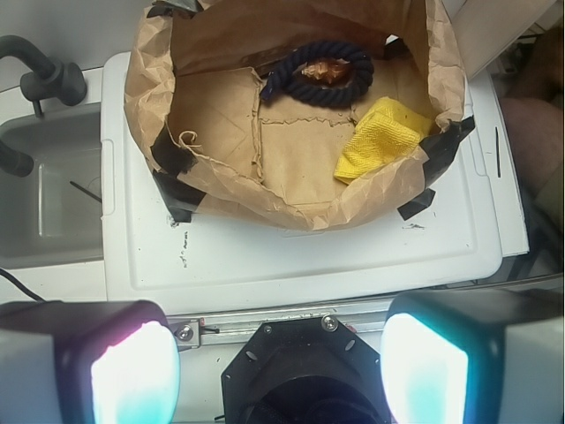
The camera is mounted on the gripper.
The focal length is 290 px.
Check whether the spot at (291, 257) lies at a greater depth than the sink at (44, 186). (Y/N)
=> N
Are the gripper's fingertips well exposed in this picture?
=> No, the fingertips glow so brightly that parts of them are washed out to white and cyan.
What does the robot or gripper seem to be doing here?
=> It seems to be putting items into, or taking them out of, an open brown paper container.
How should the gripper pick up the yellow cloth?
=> Pinch a raised fold and lift gently.
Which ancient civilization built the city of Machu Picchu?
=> The Inca built Machu Picchu in the 15th century.
